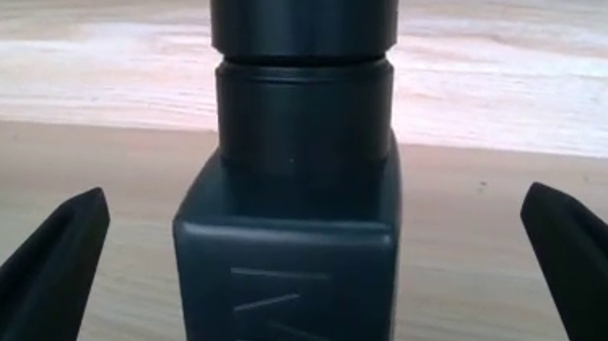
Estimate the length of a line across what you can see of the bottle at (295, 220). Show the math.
True size ≈ 3.2 cm
Endpoints: (174, 220), (400, 220)
Size in pixels = 400 - 174 = 226 px
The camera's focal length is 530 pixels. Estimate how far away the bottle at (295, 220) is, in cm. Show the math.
Distance from the camera = focal length * true size / size in pixels = 530 * 3.2 / 226 = 7.5 cm
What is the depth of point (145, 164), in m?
0.385
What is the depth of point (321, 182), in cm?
8.5
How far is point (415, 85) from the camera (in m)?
0.386
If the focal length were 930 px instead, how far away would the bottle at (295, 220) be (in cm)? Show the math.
Distance from the camera = focal length * true size / size in pixels = 930 * 3.2 / 226 = 13.2 cm
